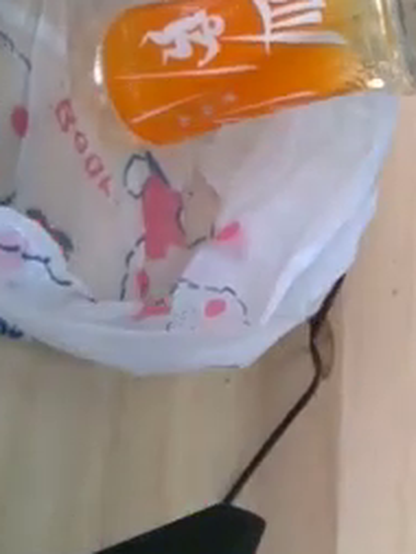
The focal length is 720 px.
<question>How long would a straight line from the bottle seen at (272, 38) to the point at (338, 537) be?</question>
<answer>41.7 cm</answer>
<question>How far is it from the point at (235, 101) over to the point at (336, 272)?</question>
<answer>12.2 cm</answer>
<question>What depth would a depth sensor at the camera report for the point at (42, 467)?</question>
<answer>32.2 cm</answer>
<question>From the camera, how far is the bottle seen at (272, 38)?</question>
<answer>30.2 cm</answer>
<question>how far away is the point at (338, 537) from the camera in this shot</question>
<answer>58.0 cm</answer>
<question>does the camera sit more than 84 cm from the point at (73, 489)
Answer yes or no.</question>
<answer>no</answer>
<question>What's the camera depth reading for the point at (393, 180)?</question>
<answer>63.7 cm</answer>
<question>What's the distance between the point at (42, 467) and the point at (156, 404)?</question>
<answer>8.9 cm</answer>
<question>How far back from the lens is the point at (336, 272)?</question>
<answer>40.4 cm</answer>
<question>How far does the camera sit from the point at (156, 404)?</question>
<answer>39.9 cm</answer>
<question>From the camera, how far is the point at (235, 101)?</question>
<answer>33.4 cm</answer>
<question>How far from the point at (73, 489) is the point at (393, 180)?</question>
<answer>41.9 cm</answer>
